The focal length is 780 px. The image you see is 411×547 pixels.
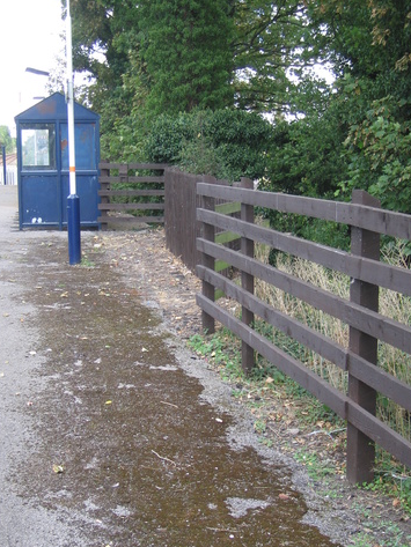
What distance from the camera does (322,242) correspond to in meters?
13.3

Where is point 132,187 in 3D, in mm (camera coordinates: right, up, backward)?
(-1713, 2010, -18452)

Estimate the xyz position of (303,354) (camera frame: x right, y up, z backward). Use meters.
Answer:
(0.79, -0.65, -6.31)

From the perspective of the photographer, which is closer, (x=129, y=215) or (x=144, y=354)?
(x=144, y=354)

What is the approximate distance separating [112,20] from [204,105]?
1061 cm

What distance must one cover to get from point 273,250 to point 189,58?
14061 millimetres

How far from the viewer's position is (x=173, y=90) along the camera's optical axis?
24.1 m

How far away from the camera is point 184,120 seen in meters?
18.2

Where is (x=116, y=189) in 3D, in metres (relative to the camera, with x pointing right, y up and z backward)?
(-2.02, 1.91, -17.81)

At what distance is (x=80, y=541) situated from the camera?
3.77 metres

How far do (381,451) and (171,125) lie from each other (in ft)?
46.1

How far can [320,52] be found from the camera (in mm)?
19568

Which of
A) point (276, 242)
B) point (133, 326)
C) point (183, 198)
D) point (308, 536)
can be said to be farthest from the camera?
point (183, 198)

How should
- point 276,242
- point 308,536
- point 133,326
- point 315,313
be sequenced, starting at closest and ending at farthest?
1. point 308,536
2. point 276,242
3. point 315,313
4. point 133,326

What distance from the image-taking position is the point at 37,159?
678 inches

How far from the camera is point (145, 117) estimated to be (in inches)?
964

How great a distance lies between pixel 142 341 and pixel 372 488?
12.5ft

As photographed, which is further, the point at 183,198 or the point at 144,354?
the point at 183,198

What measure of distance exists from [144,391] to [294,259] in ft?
12.9

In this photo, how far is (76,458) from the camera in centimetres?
479

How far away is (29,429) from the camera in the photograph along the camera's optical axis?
5296 mm

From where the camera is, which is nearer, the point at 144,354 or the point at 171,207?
the point at 144,354

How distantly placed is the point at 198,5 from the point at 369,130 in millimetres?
14140
